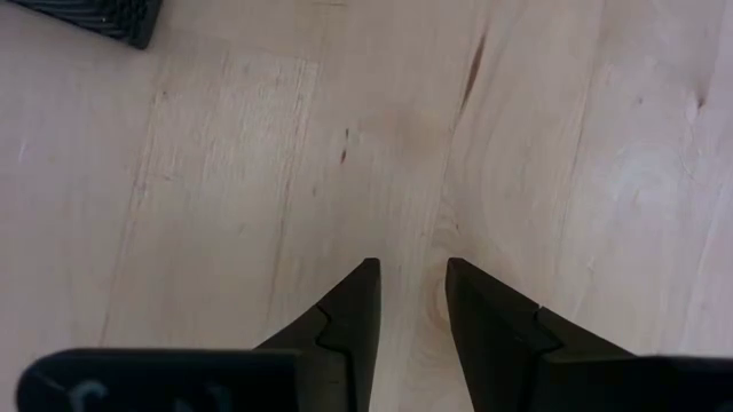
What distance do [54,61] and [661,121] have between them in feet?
0.662

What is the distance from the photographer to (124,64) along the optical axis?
0.361ft

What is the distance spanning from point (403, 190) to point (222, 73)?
6.7cm

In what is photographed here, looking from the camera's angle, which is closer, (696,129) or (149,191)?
(149,191)

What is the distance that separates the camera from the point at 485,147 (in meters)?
0.126

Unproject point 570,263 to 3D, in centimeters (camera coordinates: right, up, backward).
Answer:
(7.1, -1.9, -13.0)

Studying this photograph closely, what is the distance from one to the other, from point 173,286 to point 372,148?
75 millimetres

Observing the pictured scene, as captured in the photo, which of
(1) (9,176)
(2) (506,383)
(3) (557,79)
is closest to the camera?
(2) (506,383)

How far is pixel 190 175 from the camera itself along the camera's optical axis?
0.113 meters

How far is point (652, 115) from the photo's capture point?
13.4 centimetres

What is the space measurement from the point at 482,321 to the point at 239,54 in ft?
0.338

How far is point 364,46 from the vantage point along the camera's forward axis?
0.120m

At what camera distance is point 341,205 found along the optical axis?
0.119m

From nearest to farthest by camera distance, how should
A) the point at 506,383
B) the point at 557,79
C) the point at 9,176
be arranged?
the point at 506,383
the point at 9,176
the point at 557,79

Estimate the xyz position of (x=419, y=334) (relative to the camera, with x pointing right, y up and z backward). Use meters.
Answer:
(0.017, -0.041, -0.123)

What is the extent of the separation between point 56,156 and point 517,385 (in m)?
0.133

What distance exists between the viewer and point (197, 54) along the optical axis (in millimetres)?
113

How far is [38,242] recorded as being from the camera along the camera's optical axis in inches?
4.20

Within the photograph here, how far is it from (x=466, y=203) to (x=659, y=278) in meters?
0.080

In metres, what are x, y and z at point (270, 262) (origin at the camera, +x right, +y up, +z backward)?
(-0.031, -0.017, -0.116)

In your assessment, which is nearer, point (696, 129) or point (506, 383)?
point (506, 383)

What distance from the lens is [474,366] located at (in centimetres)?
8.2

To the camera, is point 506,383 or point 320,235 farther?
point 320,235
